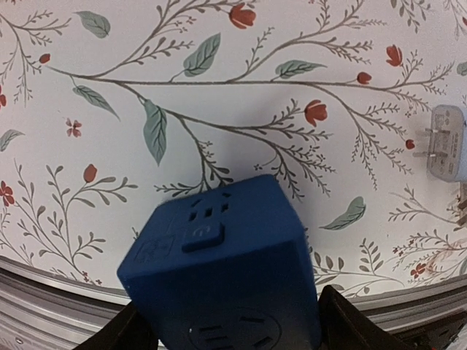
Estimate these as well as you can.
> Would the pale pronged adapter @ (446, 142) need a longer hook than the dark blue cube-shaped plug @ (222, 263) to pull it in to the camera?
Yes.
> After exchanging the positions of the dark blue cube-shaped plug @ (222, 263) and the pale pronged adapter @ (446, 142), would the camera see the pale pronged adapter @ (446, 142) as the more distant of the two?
No.
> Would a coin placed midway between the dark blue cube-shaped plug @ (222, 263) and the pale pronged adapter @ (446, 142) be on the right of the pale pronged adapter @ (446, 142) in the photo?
No.
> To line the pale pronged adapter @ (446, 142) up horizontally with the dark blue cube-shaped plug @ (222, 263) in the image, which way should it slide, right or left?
Left.
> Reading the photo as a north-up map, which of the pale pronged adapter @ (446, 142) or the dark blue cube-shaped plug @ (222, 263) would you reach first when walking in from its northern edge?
The pale pronged adapter.
